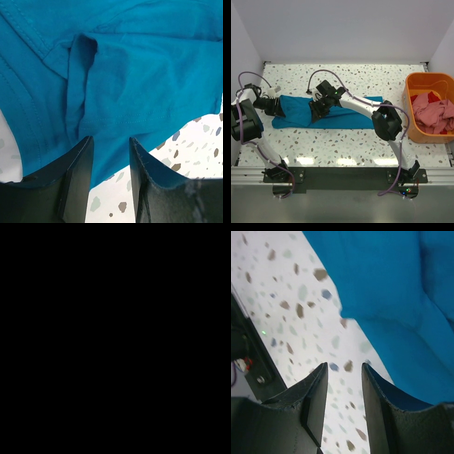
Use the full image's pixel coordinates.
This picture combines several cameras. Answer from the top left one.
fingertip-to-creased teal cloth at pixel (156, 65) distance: 7.9 cm
